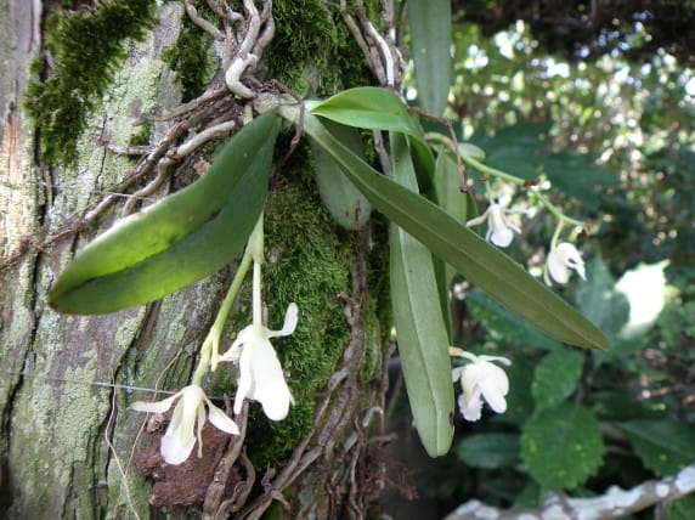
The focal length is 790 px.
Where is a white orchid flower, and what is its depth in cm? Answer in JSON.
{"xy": [261, 360], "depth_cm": 22.6}
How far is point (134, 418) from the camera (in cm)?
24.7
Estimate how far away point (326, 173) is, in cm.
26.9
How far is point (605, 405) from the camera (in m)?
0.61
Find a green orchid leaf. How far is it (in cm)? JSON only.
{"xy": [419, 323], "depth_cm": 26.2}
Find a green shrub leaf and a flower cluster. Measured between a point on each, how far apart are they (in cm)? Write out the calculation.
Green shrub leaf: at (563, 446), depth ≈ 51.5 cm
Flower cluster: at (249, 363), depth ≈ 22.5 cm
Gap in the image plane ≈ 19.2 cm
Depth gap = 51.5 - 22.5 = 29.0 cm
Straight-line distance = √(gap in the image plane² + depth gap²) = √(19.2² + 29.0²) = 34.8 cm
